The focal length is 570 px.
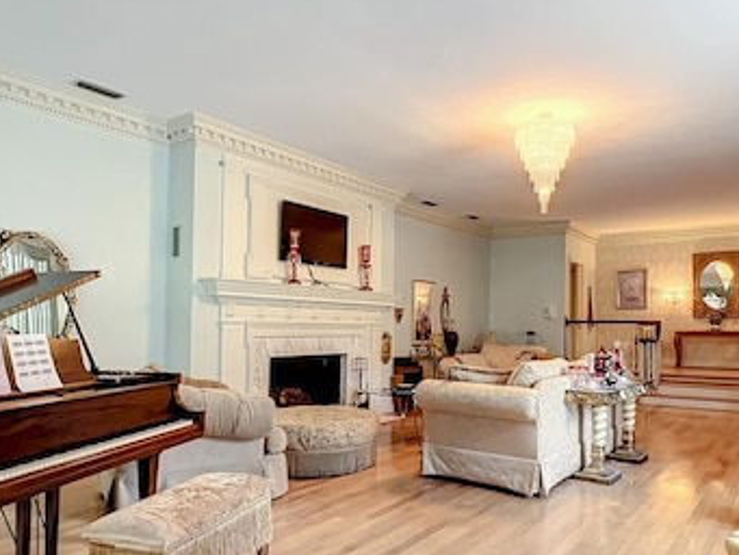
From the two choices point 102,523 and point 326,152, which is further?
point 326,152

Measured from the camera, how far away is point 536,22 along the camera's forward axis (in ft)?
10.8

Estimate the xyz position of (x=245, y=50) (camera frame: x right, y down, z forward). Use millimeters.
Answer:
(-769, -1455, 3940)

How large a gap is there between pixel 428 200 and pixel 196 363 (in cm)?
416

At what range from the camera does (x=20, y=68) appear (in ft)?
14.7

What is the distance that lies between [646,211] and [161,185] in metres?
6.77

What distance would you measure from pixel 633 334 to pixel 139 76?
9.01 metres

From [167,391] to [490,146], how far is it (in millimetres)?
3842

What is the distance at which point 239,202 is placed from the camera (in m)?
5.65

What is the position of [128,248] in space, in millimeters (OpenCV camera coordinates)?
(-2041, -231, 5250)

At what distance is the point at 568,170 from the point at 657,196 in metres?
1.99

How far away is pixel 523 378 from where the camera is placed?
162 inches

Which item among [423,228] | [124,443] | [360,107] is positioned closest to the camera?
[124,443]

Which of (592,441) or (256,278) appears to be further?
(256,278)

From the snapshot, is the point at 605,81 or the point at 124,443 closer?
the point at 124,443

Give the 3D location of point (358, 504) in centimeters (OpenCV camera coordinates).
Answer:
(-5, 158, 392)

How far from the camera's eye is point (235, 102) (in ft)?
16.1

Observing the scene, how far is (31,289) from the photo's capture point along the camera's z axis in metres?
2.89

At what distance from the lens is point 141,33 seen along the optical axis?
380 cm

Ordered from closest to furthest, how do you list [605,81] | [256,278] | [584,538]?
1. [584,538]
2. [605,81]
3. [256,278]

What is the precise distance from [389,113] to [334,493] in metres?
3.04

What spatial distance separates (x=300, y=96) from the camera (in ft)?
15.2

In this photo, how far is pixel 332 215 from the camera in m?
6.59
